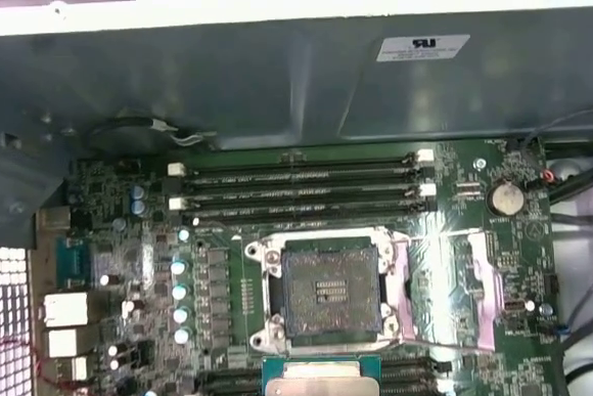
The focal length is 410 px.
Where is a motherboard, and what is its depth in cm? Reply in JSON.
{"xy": [407, 253], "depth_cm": 25.3}
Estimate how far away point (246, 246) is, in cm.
25.2
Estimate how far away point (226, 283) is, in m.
0.247
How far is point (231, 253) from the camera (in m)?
0.251
